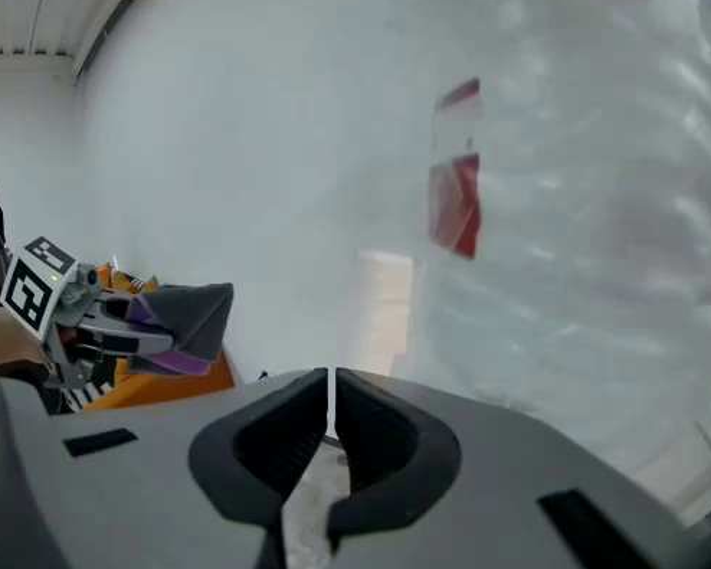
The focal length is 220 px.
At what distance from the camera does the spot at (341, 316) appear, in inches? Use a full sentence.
The camera is separated from the spot at (341, 316) by 24.4 inches.
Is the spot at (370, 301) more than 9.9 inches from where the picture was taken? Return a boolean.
true
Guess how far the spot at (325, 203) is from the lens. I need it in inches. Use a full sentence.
The spot at (325, 203) lies at roughly 20.0 inches from the camera.
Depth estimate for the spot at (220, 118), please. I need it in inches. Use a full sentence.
The spot at (220, 118) lies at roughly 19.1 inches from the camera.
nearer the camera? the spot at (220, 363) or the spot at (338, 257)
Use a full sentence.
Out of the spot at (220, 363) and the spot at (338, 257), closest to the camera is the spot at (338, 257).
